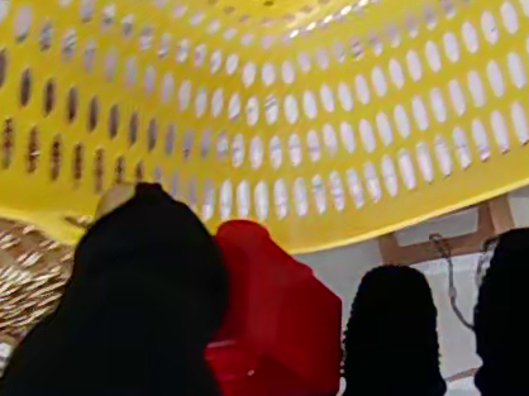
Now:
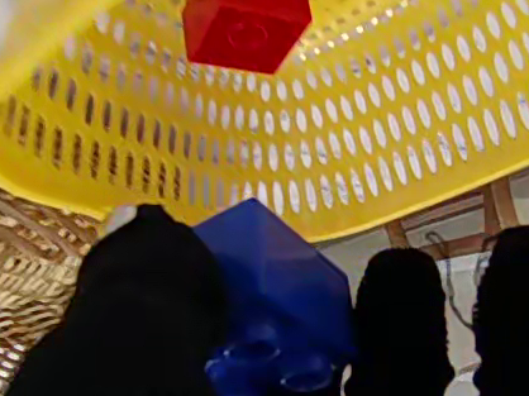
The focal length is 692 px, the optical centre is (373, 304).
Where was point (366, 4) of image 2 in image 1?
out of view
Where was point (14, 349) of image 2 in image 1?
out of view
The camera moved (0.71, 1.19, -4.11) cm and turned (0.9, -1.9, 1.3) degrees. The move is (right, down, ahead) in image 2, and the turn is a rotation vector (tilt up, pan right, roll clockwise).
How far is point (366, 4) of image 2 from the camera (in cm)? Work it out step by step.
Same point in image 1: out of view, so can't triangulate
Depth by eye ≈ 24.9 cm
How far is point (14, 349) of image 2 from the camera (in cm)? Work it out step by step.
Same point in image 1: out of view, so can't triangulate
Depth by eye ≈ 48.9 cm
